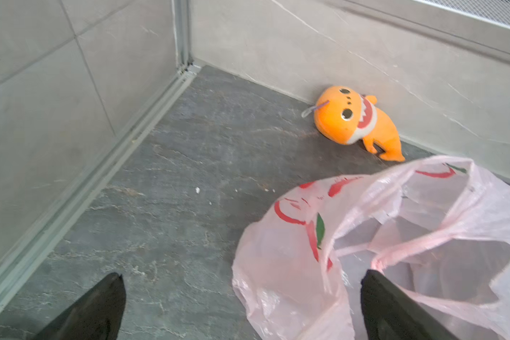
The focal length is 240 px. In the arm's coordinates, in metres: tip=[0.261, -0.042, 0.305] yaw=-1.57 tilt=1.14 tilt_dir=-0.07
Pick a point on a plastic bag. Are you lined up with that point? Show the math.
Plastic bag: pixel (357, 221)
Spot straight below the gripper: (208, 338)
Gap right in the picture ≈ 0.131 m
Gap up in the picture ≈ 0.080 m
Picture right, in the arm's axes = (cos(yaw), sin(yaw)) = (cos(-1.57), sin(-1.57)) = (0.001, -1.000)
Picture up, in the arm's axes = (-sin(yaw), cos(yaw)) = (1.000, 0.001)
Move = gap right × picture right + gap up × picture up = 0.131 × (0.001, -1.000) + 0.080 × (1.000, 0.001) = (0.080, -0.131) m
Target = tip + move = (0.261, -0.042) + (0.080, -0.131) = (0.341, -0.173) m
Distance to move = √(0.080² + (-0.131)²) = 0.153 m
Lined up (within 0.02 m)? 0.153 ≥ 0.02, so no
